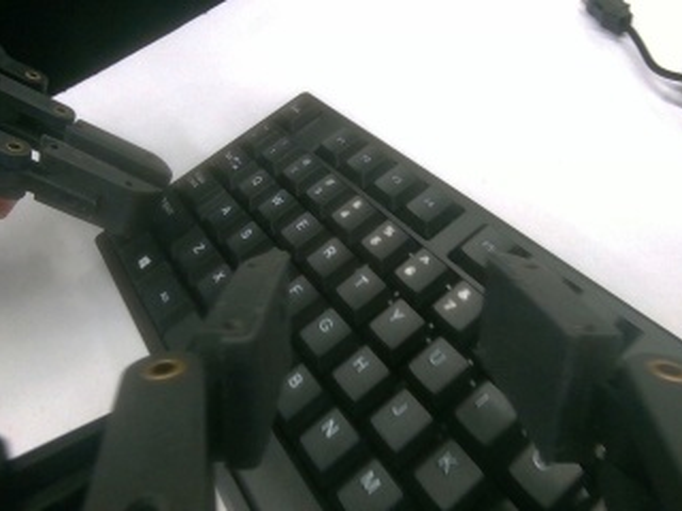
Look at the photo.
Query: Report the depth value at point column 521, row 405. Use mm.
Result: Roughly 85 mm.
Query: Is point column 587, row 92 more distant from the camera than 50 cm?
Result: nope
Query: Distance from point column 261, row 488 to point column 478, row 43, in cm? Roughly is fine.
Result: Around 25 cm.
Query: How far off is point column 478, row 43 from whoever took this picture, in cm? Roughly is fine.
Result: 26 cm, roughly.
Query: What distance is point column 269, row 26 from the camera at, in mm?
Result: It's about 331 mm away.
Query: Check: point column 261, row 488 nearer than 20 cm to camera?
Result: yep
